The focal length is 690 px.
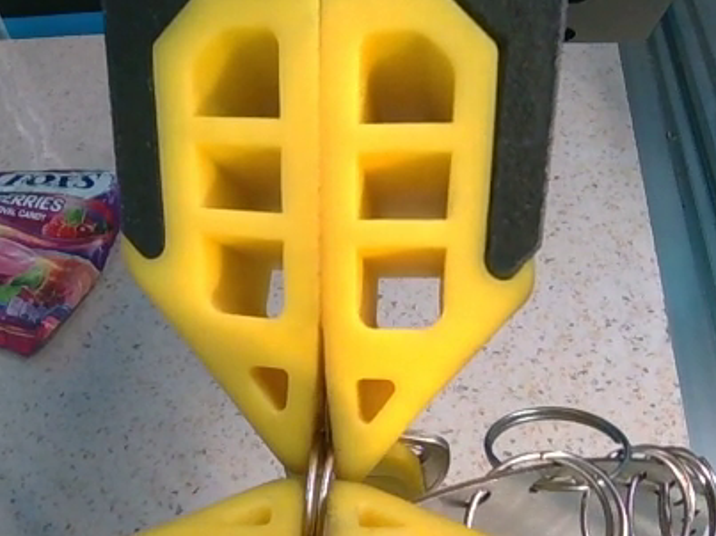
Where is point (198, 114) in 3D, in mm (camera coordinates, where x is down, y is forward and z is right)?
(-19, 83, -19)

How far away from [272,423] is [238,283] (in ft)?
0.066

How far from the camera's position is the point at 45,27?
2.493 ft

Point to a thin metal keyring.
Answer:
[318,496]

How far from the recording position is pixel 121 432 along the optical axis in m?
0.355

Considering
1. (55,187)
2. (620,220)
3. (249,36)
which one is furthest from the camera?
(55,187)

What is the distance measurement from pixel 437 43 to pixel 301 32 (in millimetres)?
15

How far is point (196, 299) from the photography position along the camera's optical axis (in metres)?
0.087

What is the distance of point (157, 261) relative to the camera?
3.40 inches

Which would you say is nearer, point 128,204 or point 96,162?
point 128,204

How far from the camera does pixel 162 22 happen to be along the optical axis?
0.261 ft

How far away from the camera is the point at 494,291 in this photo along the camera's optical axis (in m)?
0.083

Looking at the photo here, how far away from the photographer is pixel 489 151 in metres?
0.079

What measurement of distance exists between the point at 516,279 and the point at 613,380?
290 mm

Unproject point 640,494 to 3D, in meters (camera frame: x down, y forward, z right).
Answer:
(0.088, 0.278, 0.110)

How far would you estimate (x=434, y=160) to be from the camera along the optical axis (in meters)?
0.081

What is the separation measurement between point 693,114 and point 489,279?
0.477 m

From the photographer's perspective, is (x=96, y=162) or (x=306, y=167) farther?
(x=96, y=162)
